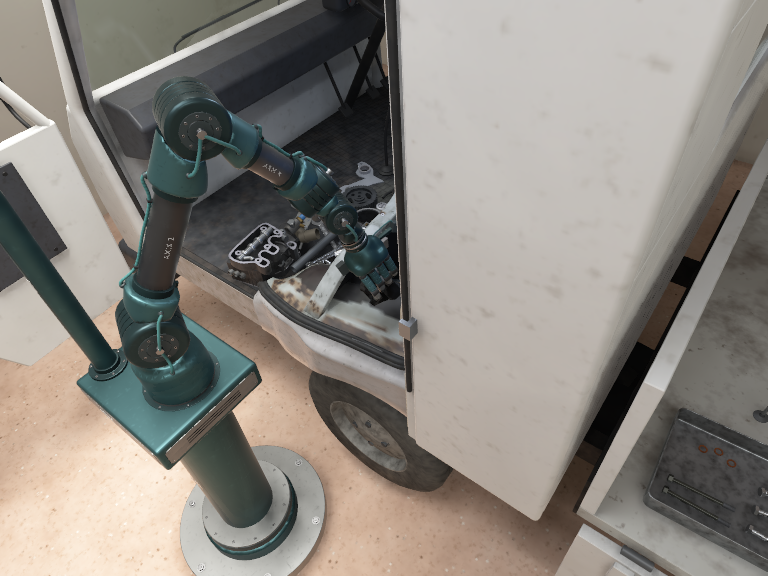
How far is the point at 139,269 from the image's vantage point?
100.5cm

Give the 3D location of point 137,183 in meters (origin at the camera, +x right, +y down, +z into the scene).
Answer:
(-0.803, -0.340, 1.753)

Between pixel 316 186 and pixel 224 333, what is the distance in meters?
1.51

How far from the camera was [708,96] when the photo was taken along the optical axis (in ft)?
1.65

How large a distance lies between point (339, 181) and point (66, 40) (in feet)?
3.15

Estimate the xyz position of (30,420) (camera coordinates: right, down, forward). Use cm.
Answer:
(-140.0, 52.5, 213.0)

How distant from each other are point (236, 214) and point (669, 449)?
1.50 m

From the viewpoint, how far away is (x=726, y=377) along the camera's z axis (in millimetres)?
1274

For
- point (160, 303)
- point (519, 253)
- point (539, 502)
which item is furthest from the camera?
point (539, 502)

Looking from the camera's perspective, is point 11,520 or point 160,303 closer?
point 160,303

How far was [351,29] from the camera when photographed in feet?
6.54

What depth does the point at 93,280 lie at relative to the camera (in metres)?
1.71

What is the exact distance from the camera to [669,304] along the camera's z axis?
7.678 feet

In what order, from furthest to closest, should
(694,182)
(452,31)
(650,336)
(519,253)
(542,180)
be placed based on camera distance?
(650,336) → (694,182) → (519,253) → (542,180) → (452,31)

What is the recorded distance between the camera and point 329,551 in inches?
67.83

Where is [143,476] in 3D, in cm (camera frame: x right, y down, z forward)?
(-86.7, 67.9, 193.8)

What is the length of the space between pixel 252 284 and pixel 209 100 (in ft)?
2.92

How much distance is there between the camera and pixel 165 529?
1803mm

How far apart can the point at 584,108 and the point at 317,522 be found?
157.8 cm

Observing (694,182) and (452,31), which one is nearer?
(452,31)

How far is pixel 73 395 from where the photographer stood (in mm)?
2200

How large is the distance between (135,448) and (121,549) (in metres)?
0.37

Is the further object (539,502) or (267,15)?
(267,15)
